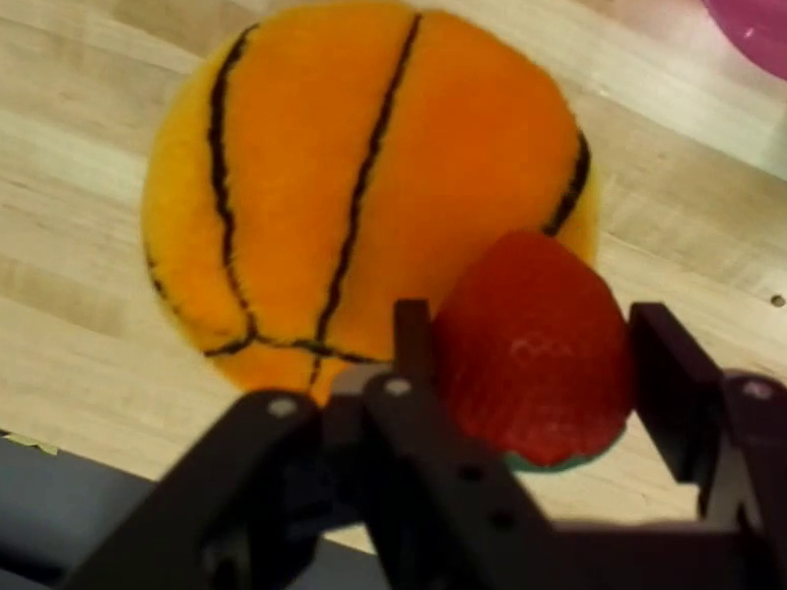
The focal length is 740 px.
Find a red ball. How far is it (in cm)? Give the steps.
Pixel: (535, 349)
Edge pixels: (454, 285), (621, 433)
Span in the image = √((621 - 454)² + (433 - 285)²) = 223 px
Actual span ≈ 4.4 cm
Distance from the camera = focal length · actual span / span in the image = 740 · 4.4 / 223 = 14.6 cm
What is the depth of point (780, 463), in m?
0.10
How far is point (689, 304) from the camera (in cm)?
34.0
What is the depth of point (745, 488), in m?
0.10
